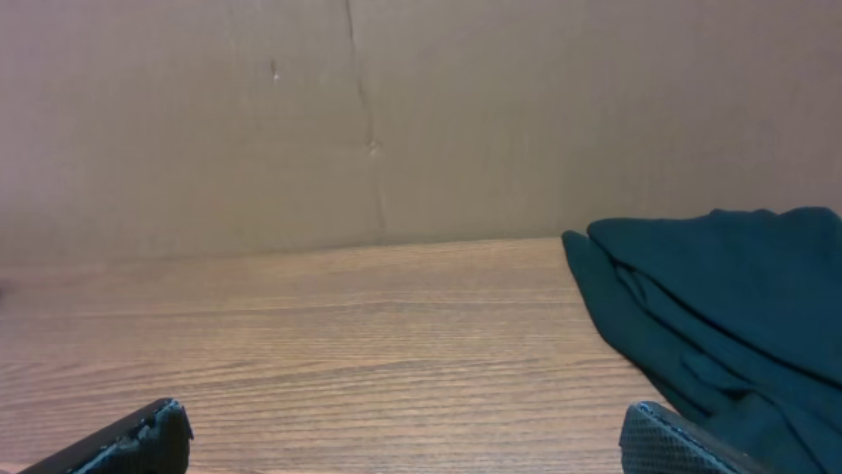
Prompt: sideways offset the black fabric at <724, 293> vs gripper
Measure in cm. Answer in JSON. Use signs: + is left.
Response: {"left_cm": -28.6}

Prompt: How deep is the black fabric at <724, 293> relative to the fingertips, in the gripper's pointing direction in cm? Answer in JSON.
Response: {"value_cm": 29.1}

